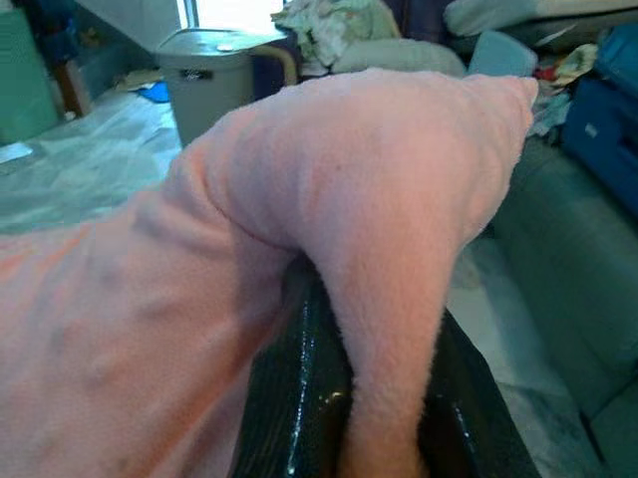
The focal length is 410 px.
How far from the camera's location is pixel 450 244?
0.067 m

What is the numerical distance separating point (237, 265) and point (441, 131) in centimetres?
5.9

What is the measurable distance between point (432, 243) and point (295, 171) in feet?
0.104

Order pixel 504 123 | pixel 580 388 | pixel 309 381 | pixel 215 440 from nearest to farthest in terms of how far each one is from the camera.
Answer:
pixel 309 381 → pixel 215 440 → pixel 504 123 → pixel 580 388

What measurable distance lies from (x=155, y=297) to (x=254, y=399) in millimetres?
57

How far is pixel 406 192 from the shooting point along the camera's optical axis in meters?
0.066

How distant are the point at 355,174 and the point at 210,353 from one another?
0.196ft

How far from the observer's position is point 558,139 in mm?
1136

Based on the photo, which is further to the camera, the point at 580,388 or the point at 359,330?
the point at 580,388

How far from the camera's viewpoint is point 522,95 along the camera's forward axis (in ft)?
0.530

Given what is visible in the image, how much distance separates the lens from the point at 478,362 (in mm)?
62

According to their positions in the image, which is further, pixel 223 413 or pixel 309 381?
pixel 223 413

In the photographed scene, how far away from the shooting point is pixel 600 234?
885mm

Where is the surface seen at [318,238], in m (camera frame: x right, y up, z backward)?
(0.000, -0.001, -0.072)

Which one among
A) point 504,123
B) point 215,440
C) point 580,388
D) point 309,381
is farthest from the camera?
point 580,388

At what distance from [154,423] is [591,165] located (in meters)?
1.151

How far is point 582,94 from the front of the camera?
1.044 meters

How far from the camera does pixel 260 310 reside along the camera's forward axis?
0.104 meters

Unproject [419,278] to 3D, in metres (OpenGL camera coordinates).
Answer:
(0.015, -0.007, -0.062)

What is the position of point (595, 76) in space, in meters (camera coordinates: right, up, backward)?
(0.687, 0.398, -1.009)

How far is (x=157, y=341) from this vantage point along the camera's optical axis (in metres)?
0.101

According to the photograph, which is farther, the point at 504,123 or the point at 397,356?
the point at 504,123
